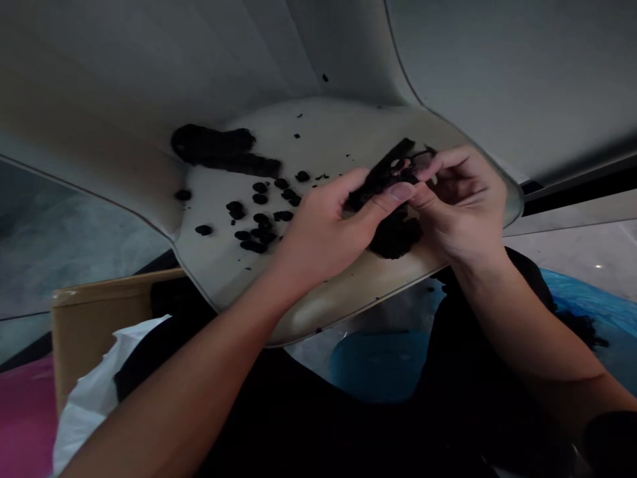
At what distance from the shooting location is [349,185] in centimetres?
14.9

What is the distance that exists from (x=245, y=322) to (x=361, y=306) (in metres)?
0.159

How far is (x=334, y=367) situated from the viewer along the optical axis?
2.106 ft

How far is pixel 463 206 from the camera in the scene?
0.494ft

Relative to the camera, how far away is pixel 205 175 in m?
0.338

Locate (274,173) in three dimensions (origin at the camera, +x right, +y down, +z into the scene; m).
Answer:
(-0.061, -0.125, 0.312)

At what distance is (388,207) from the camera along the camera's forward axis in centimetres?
14.6

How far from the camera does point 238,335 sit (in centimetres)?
15.0

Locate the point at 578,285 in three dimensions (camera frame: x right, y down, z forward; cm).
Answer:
(59.4, 14.0, 40.1)

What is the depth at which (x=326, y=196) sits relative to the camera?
0.143 m

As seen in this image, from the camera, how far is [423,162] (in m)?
0.131

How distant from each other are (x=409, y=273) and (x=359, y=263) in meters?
0.066

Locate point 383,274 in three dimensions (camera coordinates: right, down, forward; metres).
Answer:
(0.083, 0.059, 0.255)

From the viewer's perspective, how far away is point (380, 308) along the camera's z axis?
0.661 metres

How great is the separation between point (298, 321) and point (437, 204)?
0.793 feet

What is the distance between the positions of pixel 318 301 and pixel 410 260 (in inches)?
5.34
